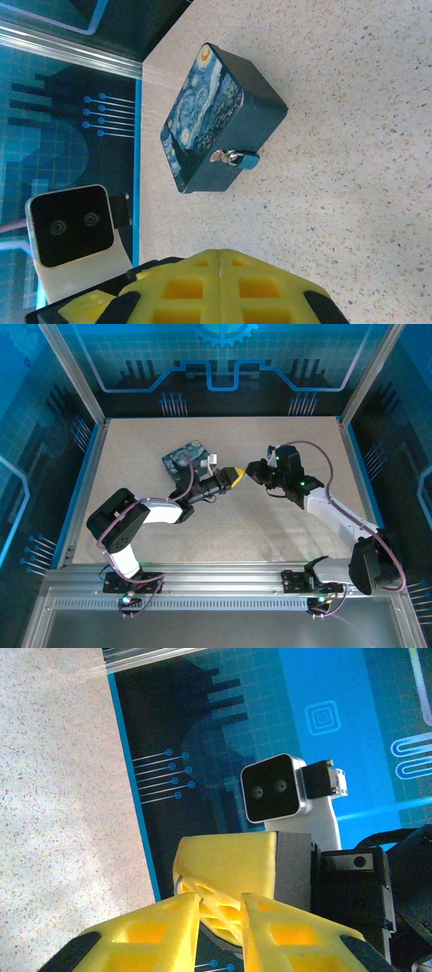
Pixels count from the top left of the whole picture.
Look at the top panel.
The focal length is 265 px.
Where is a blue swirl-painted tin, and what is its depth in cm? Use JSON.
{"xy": [203, 111], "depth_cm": 33.7}
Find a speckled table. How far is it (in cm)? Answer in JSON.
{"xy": [351, 135], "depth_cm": 25.7}
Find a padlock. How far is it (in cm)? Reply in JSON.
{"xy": [239, 160], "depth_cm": 34.5}
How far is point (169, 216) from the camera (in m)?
0.56
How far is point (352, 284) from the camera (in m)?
0.24
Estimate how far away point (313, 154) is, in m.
0.29
